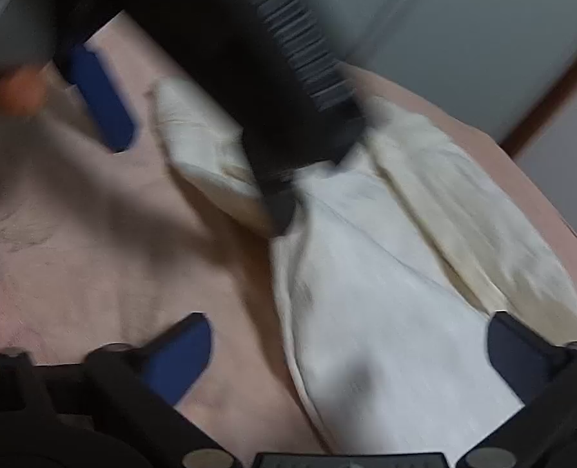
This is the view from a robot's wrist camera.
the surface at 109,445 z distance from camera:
2.4 in
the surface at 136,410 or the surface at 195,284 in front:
The surface at 136,410
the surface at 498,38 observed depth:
48.9 in
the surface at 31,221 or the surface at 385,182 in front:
The surface at 31,221
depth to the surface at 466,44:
48.3 in
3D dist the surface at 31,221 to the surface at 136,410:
6.5 in
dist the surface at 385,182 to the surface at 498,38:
46.0 in
